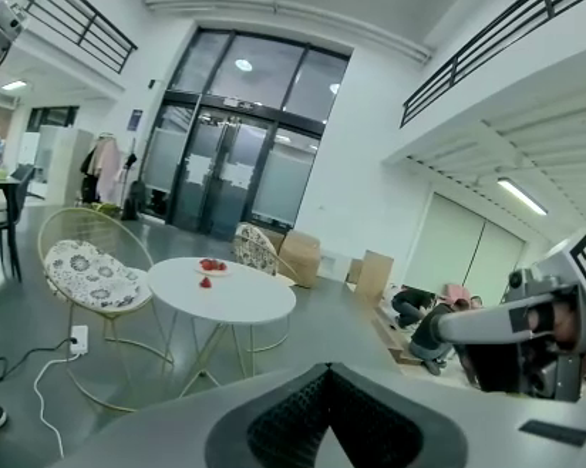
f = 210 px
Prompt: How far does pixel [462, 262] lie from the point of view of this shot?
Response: 378cm

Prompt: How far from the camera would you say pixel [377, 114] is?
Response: 364cm

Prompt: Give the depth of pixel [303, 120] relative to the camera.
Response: 388cm

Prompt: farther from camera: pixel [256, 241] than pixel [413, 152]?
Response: no

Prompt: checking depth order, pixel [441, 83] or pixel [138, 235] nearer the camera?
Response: pixel [441, 83]

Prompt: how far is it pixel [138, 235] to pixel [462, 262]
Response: 618cm

